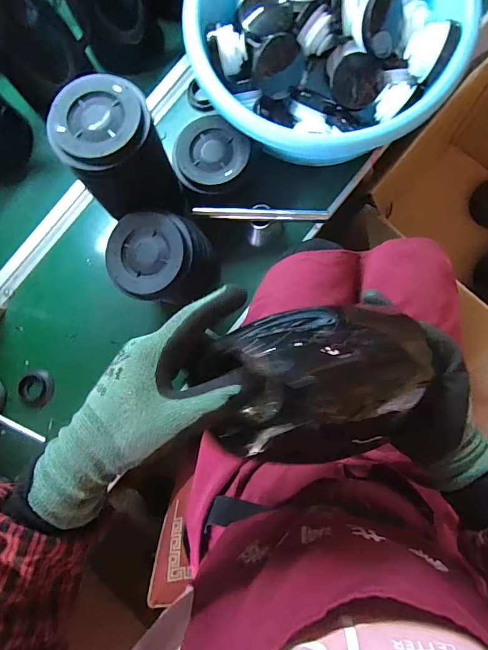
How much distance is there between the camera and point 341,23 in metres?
0.532

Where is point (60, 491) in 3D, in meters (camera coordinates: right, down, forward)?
(-0.116, 0.106, 0.247)

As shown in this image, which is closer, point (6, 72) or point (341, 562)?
point (341, 562)

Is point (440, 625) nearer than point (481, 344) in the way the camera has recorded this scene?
Yes

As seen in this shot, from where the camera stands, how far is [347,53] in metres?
0.556

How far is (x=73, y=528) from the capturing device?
257 mm

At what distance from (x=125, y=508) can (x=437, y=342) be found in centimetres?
111.7

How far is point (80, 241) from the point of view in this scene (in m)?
0.633

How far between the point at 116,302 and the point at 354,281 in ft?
1.239

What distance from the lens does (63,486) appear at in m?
0.247

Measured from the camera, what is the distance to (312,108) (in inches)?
21.97

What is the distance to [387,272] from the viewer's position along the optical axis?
0.514 metres

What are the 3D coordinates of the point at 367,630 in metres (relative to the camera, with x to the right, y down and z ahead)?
(0.065, 0.161, 0.205)

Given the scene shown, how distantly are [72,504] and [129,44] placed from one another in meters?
0.634

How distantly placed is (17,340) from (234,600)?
1.713 ft

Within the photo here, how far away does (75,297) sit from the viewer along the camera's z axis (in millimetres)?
631

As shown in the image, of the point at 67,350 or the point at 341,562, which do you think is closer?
the point at 341,562

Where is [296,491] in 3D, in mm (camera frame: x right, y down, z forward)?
(61, 192, 450)

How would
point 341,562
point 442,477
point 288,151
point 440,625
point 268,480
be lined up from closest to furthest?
1. point 440,625
2. point 341,562
3. point 442,477
4. point 268,480
5. point 288,151

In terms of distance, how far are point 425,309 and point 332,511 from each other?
0.283 meters

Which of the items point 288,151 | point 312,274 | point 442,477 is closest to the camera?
point 442,477

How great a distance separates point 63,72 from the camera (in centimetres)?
56.4

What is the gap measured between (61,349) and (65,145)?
12.59 inches
